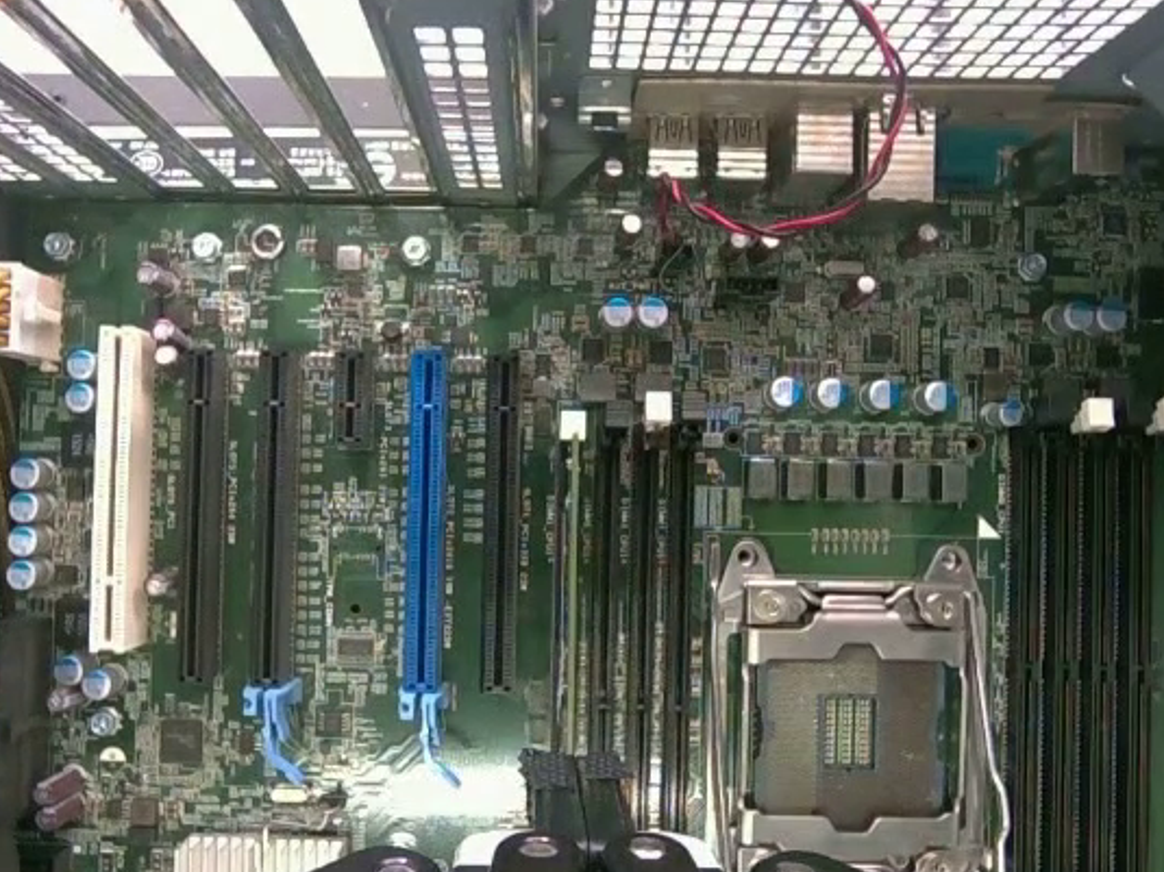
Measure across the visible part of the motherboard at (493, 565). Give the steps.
Real size ~ 30.4 cm
Edges: (27, 582), (1133, 544)
Apparent size = sqrt((1133 - 27)**2 + (582 - 544)**2) = 1107 px
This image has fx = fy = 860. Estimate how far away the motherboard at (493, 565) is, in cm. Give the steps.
Distance = focal length * real size / apparent size = 860 * 30.4 / 1107 = 23.6 cm
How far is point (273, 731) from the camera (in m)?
0.23
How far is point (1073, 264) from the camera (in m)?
0.24
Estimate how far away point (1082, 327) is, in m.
0.23
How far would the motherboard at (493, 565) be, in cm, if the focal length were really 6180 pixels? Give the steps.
Distance = focal length * real size / apparent size = 6180 * 30.4 / 1107 = 169.7 cm
